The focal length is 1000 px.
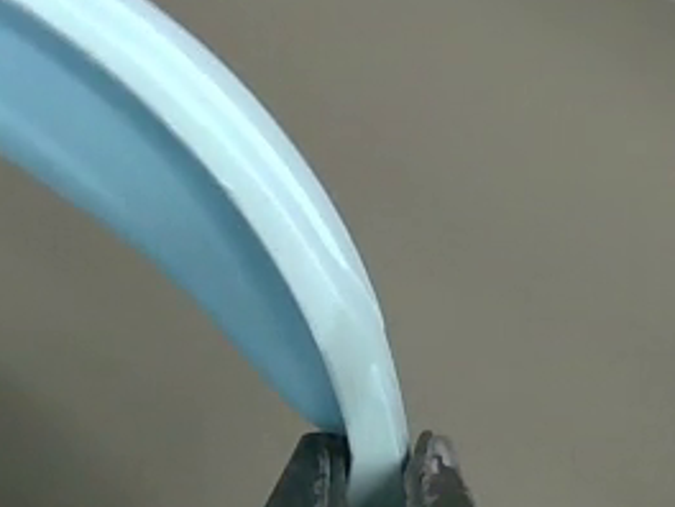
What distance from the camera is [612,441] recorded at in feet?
0.96

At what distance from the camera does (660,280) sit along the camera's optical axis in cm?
32.0

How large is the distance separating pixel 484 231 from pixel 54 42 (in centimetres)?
20.4

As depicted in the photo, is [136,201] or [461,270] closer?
[136,201]

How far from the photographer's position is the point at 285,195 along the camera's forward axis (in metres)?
0.12

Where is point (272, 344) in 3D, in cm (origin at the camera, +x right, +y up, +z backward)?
(-0.8, -1.2, -12.7)

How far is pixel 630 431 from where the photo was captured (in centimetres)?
29.5

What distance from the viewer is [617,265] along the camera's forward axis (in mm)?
318

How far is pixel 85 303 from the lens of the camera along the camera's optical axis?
0.27 m

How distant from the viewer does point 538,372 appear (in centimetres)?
29.6

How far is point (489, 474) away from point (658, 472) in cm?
5.5

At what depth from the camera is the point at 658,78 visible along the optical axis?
0.35m

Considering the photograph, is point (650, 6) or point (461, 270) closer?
point (461, 270)

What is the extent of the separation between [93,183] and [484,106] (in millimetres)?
220

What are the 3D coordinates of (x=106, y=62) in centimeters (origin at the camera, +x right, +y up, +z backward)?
(-2.7, 2.2, -12.1)

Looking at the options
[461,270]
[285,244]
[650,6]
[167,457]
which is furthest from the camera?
[650,6]

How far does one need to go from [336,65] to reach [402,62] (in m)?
0.02

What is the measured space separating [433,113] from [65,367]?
14.0 centimetres

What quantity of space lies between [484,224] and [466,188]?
0.01 metres

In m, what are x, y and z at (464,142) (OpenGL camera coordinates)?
(0.041, 0.035, -0.323)

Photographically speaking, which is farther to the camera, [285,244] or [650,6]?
[650,6]

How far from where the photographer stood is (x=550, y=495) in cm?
28.1

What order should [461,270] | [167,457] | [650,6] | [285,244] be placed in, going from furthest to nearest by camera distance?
1. [650,6]
2. [461,270]
3. [167,457]
4. [285,244]
